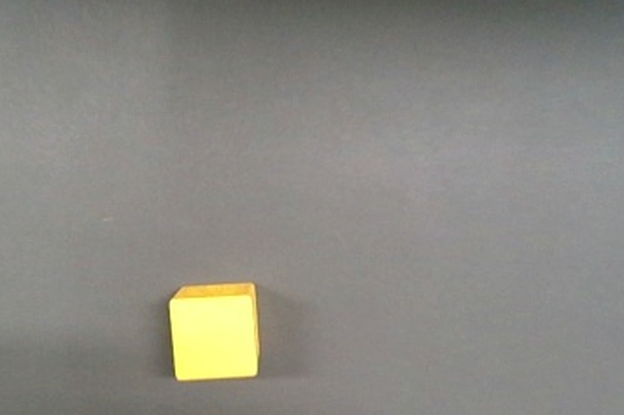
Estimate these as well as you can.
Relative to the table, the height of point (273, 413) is 0 mm.
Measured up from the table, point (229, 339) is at 49 mm.
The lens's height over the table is 447 mm.
